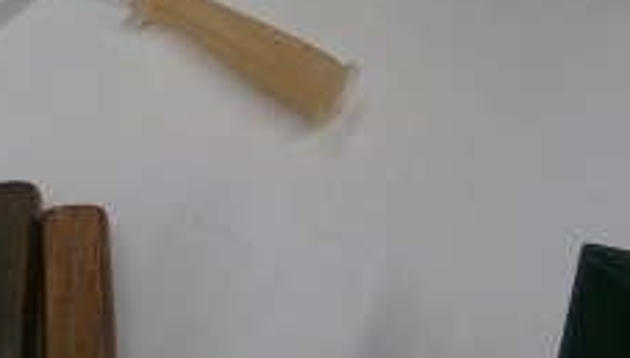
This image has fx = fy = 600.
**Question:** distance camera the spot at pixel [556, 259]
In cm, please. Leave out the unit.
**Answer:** 17.5

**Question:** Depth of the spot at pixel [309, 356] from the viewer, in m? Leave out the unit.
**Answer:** 0.139

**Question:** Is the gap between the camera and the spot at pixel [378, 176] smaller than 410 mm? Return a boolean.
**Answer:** true

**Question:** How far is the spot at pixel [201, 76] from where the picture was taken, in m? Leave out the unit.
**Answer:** 0.196

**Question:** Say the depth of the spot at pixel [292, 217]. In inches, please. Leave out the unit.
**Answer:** 6.5

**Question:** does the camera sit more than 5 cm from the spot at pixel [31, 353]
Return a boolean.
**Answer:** true

